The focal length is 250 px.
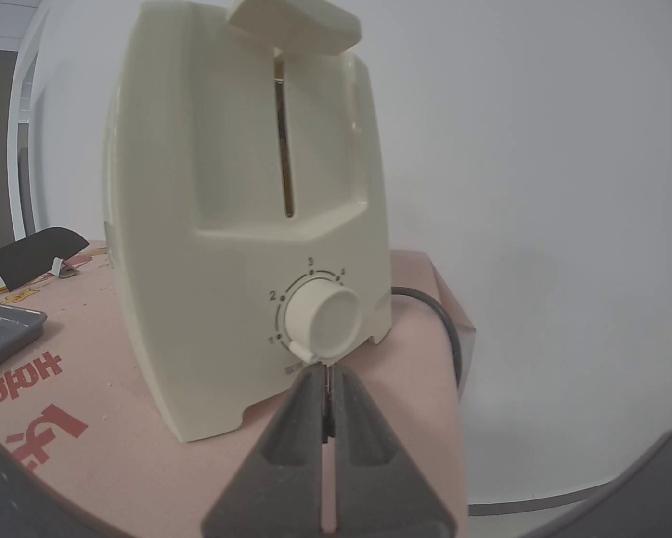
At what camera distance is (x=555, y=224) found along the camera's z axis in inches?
10.03

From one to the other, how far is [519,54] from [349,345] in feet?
1.24

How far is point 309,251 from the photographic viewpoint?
0.10m

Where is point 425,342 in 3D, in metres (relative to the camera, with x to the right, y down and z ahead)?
(0.053, 0.044, 0.143)

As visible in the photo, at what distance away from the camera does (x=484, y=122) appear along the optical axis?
24.6 centimetres

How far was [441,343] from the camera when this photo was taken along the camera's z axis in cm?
14.4

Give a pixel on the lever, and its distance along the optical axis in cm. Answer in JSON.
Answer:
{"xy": [292, 16], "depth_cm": 5.3}

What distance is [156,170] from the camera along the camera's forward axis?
5.7 centimetres

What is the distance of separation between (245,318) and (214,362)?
0.02 m

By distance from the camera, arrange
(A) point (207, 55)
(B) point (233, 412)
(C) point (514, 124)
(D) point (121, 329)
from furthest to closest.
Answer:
(C) point (514, 124)
(D) point (121, 329)
(B) point (233, 412)
(A) point (207, 55)

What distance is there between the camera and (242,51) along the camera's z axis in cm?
6.5

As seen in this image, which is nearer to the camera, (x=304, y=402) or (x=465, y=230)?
(x=304, y=402)

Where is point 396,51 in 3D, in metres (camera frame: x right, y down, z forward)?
(0.081, -0.277, 0.246)

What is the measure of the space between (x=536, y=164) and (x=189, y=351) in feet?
1.22

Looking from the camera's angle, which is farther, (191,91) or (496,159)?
(496,159)

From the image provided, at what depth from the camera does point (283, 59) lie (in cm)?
7.8

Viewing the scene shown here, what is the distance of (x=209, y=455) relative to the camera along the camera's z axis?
7.1cm

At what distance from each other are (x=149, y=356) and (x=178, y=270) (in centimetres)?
2.9
